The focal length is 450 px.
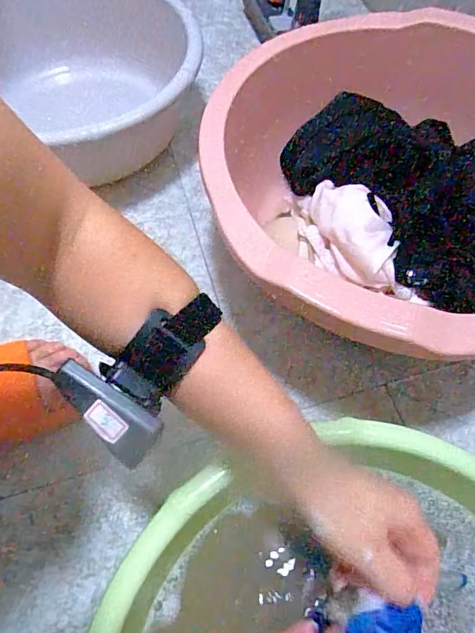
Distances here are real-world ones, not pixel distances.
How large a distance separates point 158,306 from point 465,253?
0.424 m

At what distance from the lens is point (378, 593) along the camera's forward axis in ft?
0.848

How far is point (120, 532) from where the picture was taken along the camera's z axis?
434mm

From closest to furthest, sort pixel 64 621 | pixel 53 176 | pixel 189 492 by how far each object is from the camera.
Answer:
pixel 53 176 < pixel 189 492 < pixel 64 621

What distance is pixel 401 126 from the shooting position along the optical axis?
21.79 inches

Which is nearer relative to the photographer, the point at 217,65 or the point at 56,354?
the point at 56,354

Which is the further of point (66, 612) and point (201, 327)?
point (66, 612)

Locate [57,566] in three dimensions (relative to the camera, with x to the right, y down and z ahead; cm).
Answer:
(-16.1, 22.4, 42.2)

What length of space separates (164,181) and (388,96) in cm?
32.6

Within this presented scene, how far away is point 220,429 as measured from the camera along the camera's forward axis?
0.263m

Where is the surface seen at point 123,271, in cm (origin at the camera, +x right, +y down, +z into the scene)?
(-6.2, -2.5, 25.0)

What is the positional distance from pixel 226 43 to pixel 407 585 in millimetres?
806

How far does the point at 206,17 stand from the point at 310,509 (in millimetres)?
862

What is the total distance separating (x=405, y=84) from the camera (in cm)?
56.3

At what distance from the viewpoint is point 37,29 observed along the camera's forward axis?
706 millimetres

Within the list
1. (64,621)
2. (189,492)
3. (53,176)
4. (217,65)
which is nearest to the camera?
(53,176)

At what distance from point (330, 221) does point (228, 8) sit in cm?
58.0

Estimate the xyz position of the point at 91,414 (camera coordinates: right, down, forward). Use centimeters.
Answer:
(-8.2, 5.5, 26.1)

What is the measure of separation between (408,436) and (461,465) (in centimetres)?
4.3

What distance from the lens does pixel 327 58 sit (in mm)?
539

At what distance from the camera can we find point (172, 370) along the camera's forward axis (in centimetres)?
26.1

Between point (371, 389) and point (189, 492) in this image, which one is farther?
point (371, 389)

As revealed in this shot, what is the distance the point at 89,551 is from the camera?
16.85 inches
